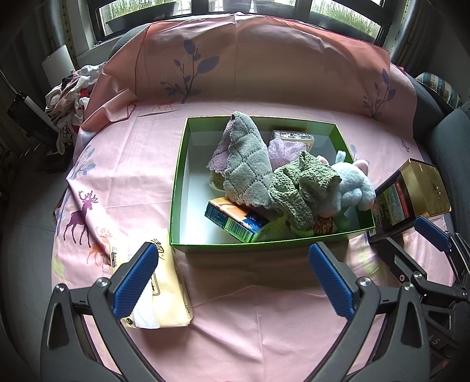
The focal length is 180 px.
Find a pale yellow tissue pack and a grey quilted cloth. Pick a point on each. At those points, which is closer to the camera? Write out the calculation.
Pale yellow tissue pack: at (170, 301), depth ≈ 16.8 cm
Grey quilted cloth: at (248, 173), depth ≈ 22.4 cm
Compare the depths: 16.8 < 22.4
Closer: pale yellow tissue pack
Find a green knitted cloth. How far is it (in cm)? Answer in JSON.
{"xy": [304, 182], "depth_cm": 19.4}
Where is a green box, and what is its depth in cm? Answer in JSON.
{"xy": [193, 234], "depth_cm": 25.7}
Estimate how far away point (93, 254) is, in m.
0.22
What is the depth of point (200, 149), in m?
0.33
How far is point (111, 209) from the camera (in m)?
0.26
